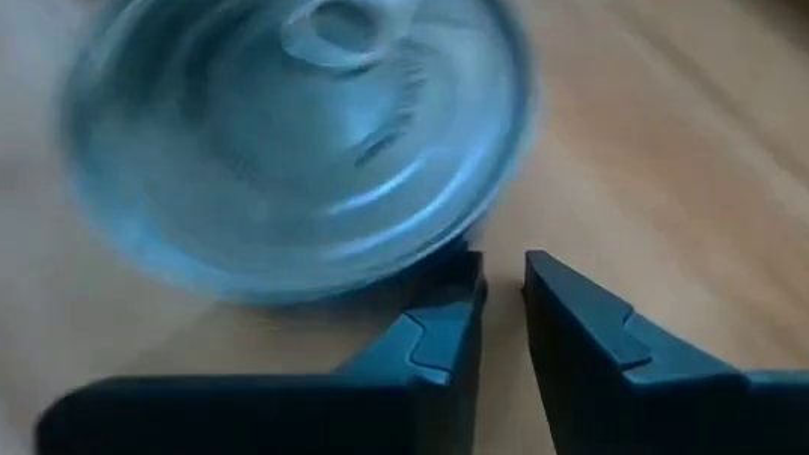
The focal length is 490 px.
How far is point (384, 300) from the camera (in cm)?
11.0
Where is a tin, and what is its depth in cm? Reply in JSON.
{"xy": [297, 109], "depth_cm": 10.6}
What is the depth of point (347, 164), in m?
0.10
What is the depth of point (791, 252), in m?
0.12
